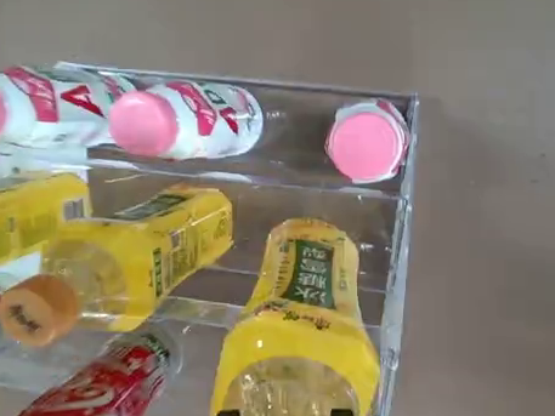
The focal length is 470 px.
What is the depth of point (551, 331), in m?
0.497
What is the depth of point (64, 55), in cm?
48.6
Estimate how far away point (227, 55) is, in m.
0.462
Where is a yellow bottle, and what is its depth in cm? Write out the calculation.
Pixel: (111, 268)
Endpoints: (99, 219), (138, 325)
Apparent size = √((138 - 99)² + (325 - 219)²) = 113 px
True size ≈ 6.2 cm
Depth = focal length · true size / apparent size = 470 · 6.2 / 113 = 25.8 cm
